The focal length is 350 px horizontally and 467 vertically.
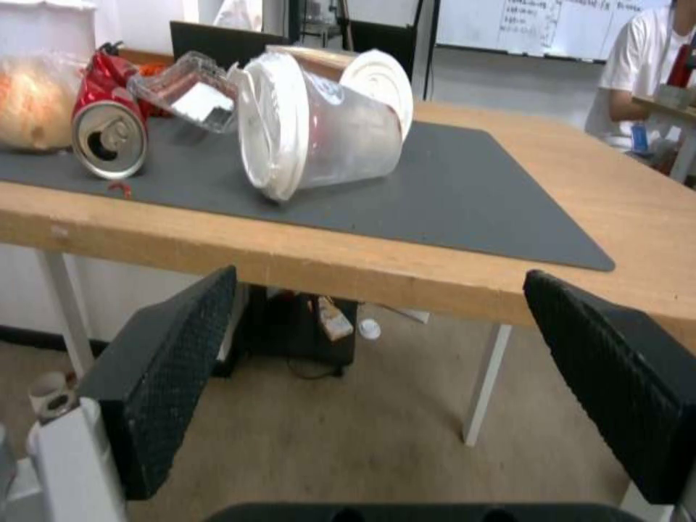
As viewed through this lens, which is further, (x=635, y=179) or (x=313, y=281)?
(x=635, y=179)

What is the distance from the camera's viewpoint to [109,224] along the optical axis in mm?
242

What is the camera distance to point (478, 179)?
0.380 meters

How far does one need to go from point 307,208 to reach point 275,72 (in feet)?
0.259

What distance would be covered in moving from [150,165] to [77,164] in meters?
0.059

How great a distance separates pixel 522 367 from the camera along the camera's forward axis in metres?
1.325

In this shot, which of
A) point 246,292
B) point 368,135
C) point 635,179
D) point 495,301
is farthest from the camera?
point 246,292

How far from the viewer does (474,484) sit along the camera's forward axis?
956 mm

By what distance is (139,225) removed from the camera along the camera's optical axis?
0.242 meters

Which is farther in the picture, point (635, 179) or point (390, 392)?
point (390, 392)

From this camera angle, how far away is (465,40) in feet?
7.531

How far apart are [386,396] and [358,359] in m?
0.159

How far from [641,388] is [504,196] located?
29.4 centimetres

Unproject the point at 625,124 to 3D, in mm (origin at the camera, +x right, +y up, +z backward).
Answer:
(1258, 468, -1575)

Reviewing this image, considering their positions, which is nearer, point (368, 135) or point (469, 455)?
point (368, 135)

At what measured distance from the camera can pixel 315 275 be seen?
233 mm

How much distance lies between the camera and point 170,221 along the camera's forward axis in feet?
0.825

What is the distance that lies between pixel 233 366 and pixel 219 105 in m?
0.875

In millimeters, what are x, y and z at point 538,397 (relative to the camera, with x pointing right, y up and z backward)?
(665, -357, -1221)

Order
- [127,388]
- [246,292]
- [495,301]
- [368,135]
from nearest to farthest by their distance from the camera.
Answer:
[127,388] < [495,301] < [368,135] < [246,292]

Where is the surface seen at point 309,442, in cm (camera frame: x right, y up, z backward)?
(-11.1, -38.7, -100.2)

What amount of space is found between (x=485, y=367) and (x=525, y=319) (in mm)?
788

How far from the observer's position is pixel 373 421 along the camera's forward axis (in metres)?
1.079
